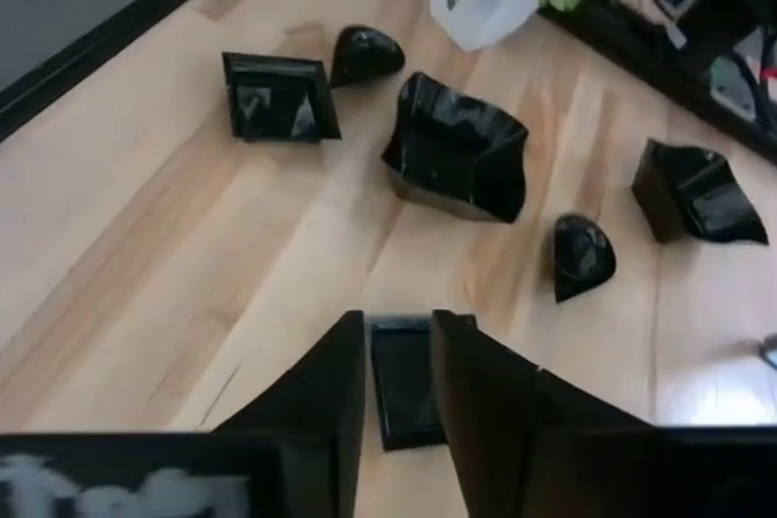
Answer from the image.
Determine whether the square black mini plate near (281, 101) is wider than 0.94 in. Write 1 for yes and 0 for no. 1
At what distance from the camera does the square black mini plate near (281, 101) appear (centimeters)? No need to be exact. About 27 cm.
